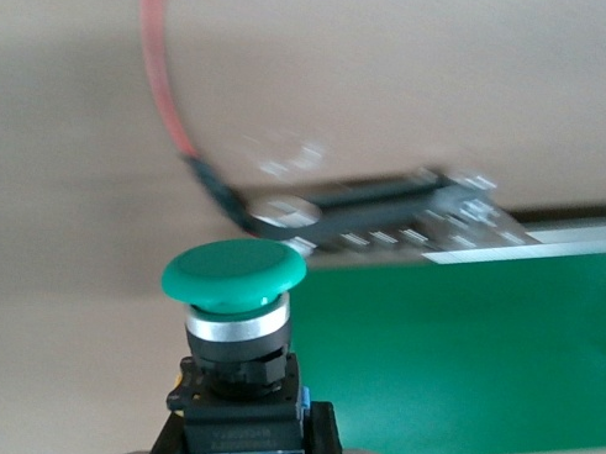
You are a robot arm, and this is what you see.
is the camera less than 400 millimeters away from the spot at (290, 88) yes
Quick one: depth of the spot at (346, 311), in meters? About 0.245 meters.
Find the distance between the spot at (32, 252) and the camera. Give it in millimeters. Depth: 293 millimeters.
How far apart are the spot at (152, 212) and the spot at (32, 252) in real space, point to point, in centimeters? ~8.3 centimeters
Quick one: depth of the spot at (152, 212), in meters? The spot at (152, 212) sits about 0.288 meters away.
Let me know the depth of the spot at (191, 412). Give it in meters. I'd estimate 0.126 meters.
